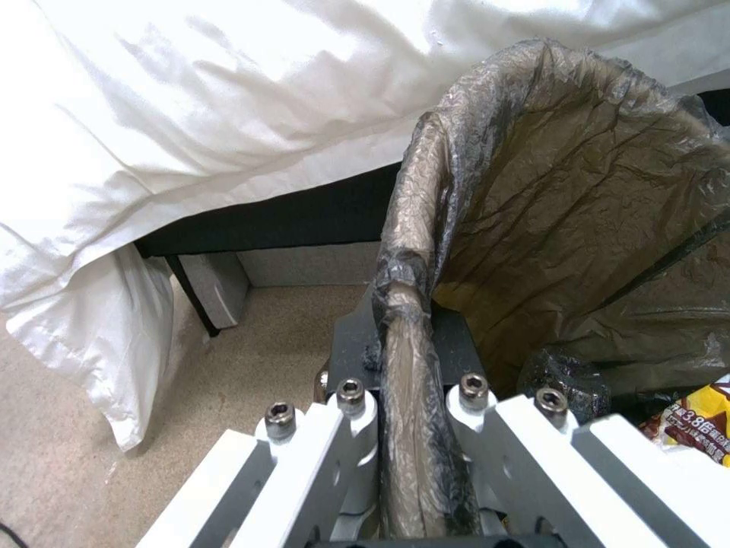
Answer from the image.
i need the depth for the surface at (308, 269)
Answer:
77cm
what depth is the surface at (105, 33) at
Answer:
40cm
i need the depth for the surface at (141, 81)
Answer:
41cm
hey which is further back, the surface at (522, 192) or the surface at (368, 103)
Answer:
the surface at (368, 103)
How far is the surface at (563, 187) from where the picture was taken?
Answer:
19cm
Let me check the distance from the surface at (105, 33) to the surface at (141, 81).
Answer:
5cm
